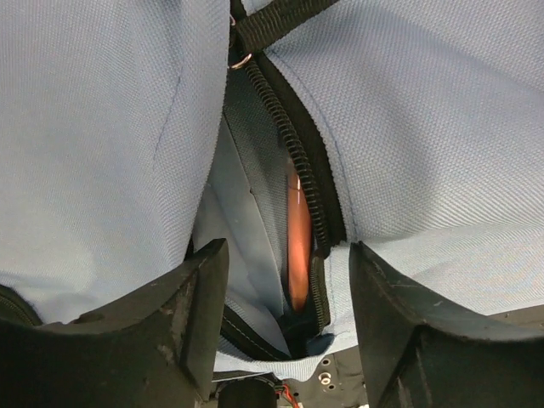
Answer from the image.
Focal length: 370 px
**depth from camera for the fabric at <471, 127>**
About 112 mm.

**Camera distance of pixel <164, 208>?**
About 123 mm.

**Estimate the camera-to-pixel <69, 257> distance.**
About 231 mm.

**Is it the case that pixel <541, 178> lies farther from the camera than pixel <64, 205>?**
No.

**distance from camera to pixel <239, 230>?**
About 162 mm.

